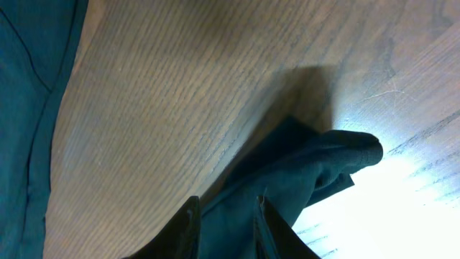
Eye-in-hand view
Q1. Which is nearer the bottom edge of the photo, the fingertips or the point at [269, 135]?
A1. The fingertips are nearer the bottom of the photo than the point at [269, 135].

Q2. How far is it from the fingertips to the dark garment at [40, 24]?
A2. Estimated at 19.8 cm.

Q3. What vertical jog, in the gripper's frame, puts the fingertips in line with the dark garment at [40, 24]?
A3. It's 7.0 cm up.

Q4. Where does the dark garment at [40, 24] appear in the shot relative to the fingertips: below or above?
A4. The dark garment at [40, 24] appears above the fingertips in the shot.

